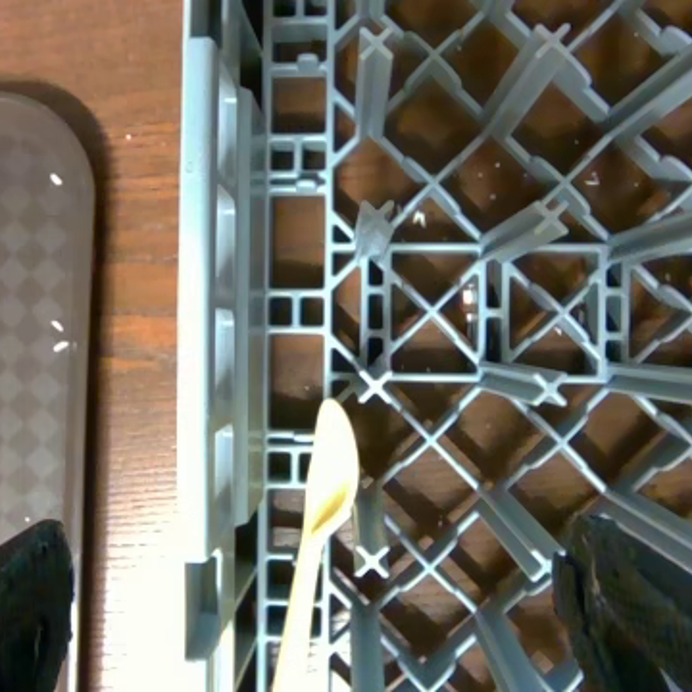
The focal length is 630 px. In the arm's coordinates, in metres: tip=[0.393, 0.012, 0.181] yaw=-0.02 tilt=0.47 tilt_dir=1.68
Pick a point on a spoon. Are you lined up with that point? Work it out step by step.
Spoon: at (335, 450)
Going straight down, the gripper lands at: (332, 443)
Error right in the picture: about 0.001 m
Error up in the picture: about -0.003 m
Picture right, in the arm's axes = (cos(yaw), sin(yaw)) = (cos(-0.02), sin(-0.02)) = (1.000, -0.020)
Picture up, in the arm's axes = (-sin(yaw), cos(yaw)) = (0.020, 1.000)
Move = error right * picture right + error up * picture up = 0.001 * (1.000, -0.020) + (-0.003) * (0.020, 1.000) = (0.001, -0.003) m
Goal = tip + move = (0.393, 0.012) + (0.001, -0.003) = (0.394, 0.009) m
Distance to move = sqrt(0.001^2 + (-0.003)^2) = 0.003 m
Lined up (within 0.02 m)? 0.003 < 0.02, so yes
